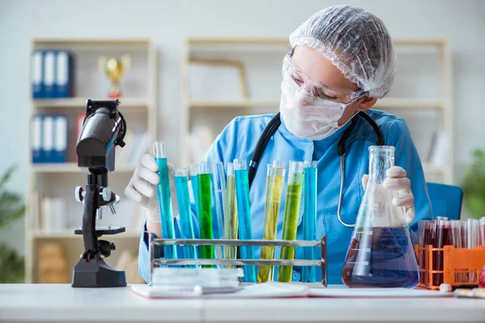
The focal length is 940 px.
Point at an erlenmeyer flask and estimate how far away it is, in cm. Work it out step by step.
Pixel: (381, 235)
Edge pixels: (379, 146), (381, 287)
Span in the image = sqrt((381 - 379)**2 + (287 - 146)**2) = 141 px
True span ~ 21.1 cm
Distance = focal length * true span / span in the image = 940 * 21.1 / 141 = 140.7 cm
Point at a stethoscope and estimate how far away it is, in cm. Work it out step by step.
Pixel: (340, 150)
Edge pixels: (255, 150), (384, 144)
Span in the image = sqrt((384 - 255)**2 + (150 - 144)**2) = 129 px
True span ~ 25.6 cm
Distance = focal length * true span / span in the image = 940 * 25.6 / 129 = 186.5 cm
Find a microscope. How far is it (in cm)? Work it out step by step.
Pixel: (98, 193)
Edge pixels: (94, 287), (101, 101)
Span in the image = sqrt((101 - 94)**2 + (287 - 101)**2) = 186 px
True span ~ 28.8 cm
Distance = focal length * true span / span in the image = 940 * 28.8 / 186 = 145.5 cm
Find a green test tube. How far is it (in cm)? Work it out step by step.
Pixel: (291, 217)
Edge pixels: (284, 282), (297, 162)
Span in the image = sqrt((297 - 284)**2 + (282 - 162)**2) = 121 px
True span ~ 17.9 cm
Distance = focal length * true span / span in the image = 940 * 17.9 / 121 = 139.1 cm
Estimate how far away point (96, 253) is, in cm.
145.4
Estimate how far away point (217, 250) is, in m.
1.41
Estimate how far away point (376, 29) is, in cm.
178.2
